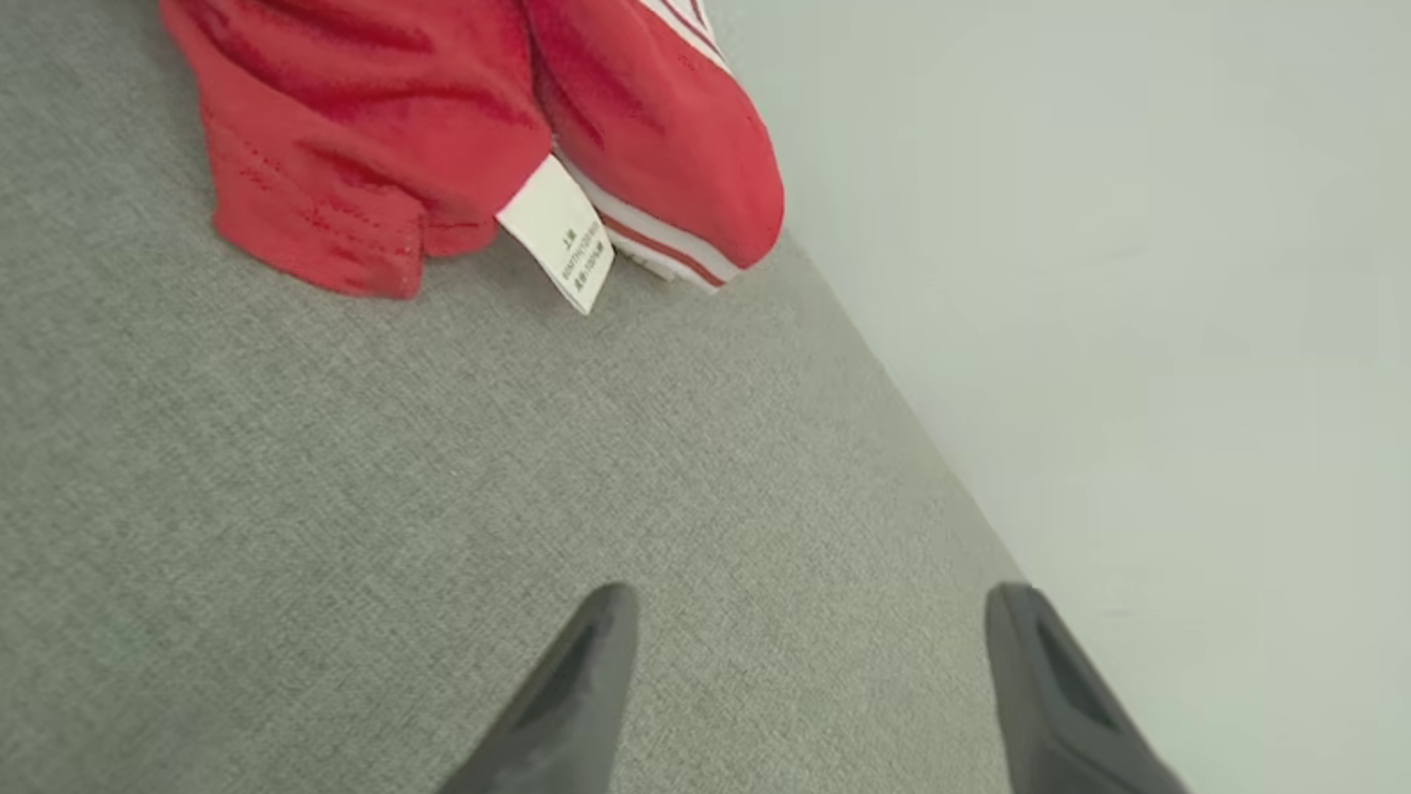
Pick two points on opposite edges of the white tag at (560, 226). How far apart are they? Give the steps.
Physical span ≈ 2.9 cm
Opposite edges: (524, 185), (605, 277)
Span in the image = √((605 − 524)² + (277 − 185)²) = 123 px
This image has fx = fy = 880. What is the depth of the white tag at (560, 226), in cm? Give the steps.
Depth = focal length × physical span / span in the image = 880 × 2.9 / 123 = 20.7 cm
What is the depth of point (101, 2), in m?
0.173
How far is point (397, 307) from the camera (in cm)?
19.7
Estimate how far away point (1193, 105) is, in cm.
50.8
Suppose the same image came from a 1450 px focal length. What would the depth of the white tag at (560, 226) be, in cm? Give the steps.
Depth = focal length × physical span / span in the image = 1450 × 2.9 / 123 = 34.2 cm
